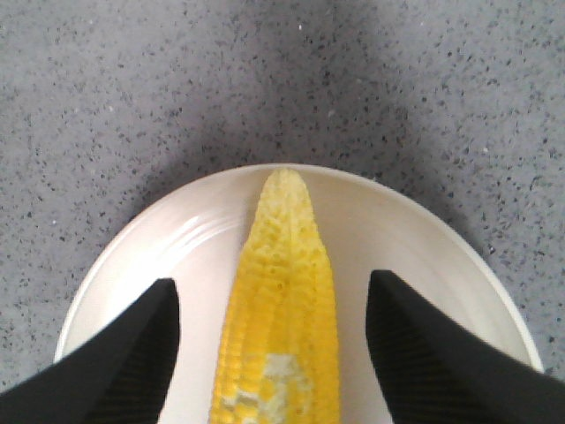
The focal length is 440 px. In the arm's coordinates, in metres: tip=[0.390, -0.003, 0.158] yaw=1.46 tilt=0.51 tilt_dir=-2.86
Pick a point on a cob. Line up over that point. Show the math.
Cob: at (277, 371)
Spot straight below the gripper: (284, 293)
Error right in the image ≈ -0.002 m
Error up in the image ≈ -0.022 m
Image right, in the arm's axes = (cos(yaw), sin(yaw)) = (cos(1.46), sin(1.46)) = (0.111, 0.994)
Image up, in the arm's axes = (-sin(yaw), cos(yaw)) = (-0.994, 0.111)
Move = error right · image right + error up · image up = -0.002 · (0.111, 0.994) + (-0.022) · (-0.994, 0.111) = (0.022, -0.004) m
Target = tip + move = (0.390, -0.003) + (0.022, -0.004) = (0.412, -0.007) m
Length of the move = √(0.022² + (-0.004)²) = 0.022 m
Lined up before the move (within 0.02 m)? 0.022 ≥ 0.02, so no
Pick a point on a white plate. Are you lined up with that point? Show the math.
White plate: at (187, 238)
Spot straight below the gripper: (284, 293)
Error right in the image ≈ -0.047 m
Error up in the image ≈ 0.016 m
Image right, in the arm's axes = (cos(yaw), sin(yaw)) = (cos(1.46), sin(1.46)) = (0.111, 0.994)
Image up, in the arm's axes = (-sin(yaw), cos(yaw)) = (-0.994, 0.111)
Move = error right · image right + error up · image up = -0.047 · (0.111, 0.994) + 0.016 · (-0.994, 0.111) = (-0.021, -0.045) m
Target = tip + move = (0.390, -0.003) + (-0.021, -0.045) = (0.369, -0.048) m
Length of the move = √((-0.021)² + (-0.045)²) = 0.050 m
Lined up (within 0.02 m)? 0.050 ≥ 0.02, so no
